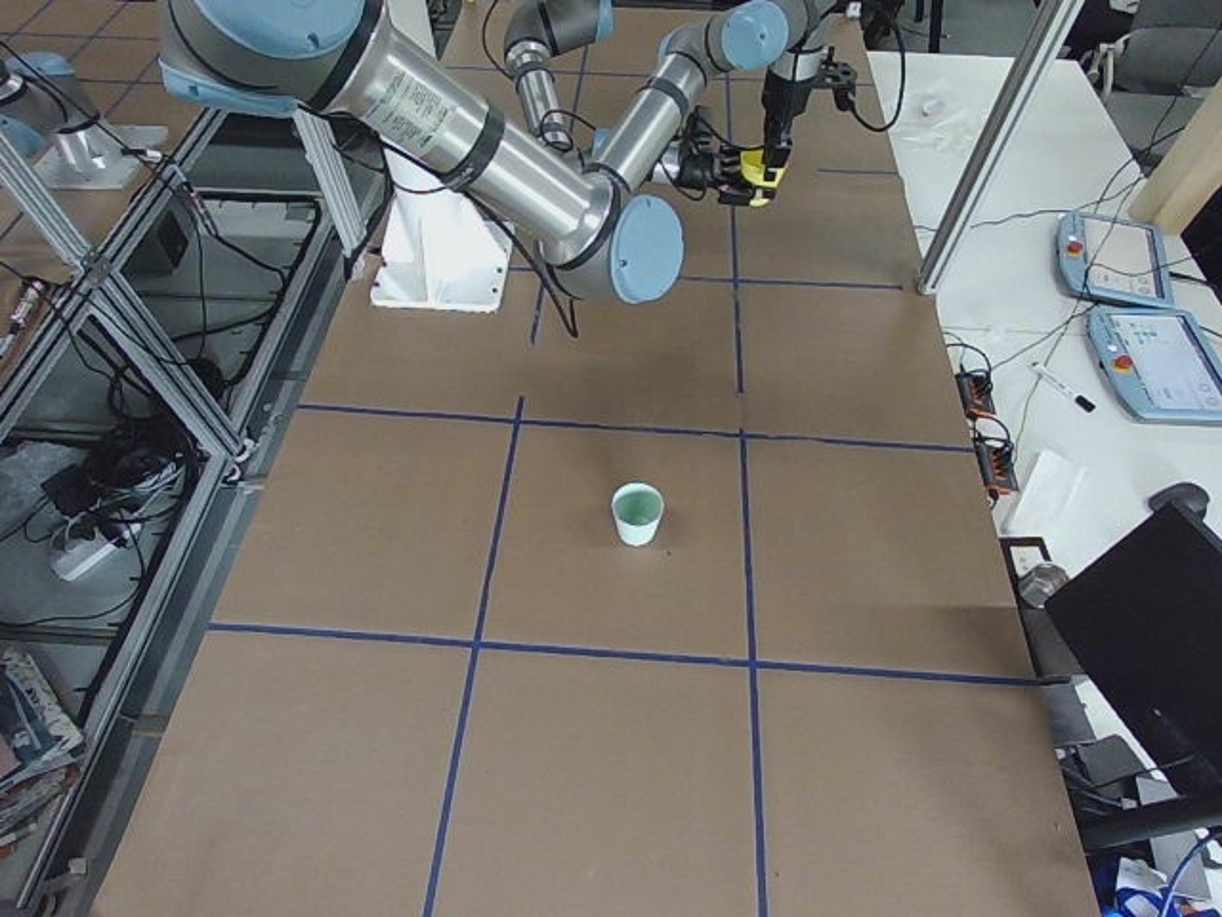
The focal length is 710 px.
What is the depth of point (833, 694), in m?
0.980
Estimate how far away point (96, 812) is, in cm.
166.1
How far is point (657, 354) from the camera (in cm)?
134.6
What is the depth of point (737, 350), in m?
1.348
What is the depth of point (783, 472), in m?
1.195
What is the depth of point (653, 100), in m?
0.976
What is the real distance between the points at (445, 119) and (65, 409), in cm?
217.2
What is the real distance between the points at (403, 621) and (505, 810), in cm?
30.2
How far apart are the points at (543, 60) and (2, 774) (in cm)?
184.8
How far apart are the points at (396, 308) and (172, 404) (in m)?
0.915
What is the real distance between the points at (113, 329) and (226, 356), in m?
0.674
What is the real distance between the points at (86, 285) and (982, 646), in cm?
186.2
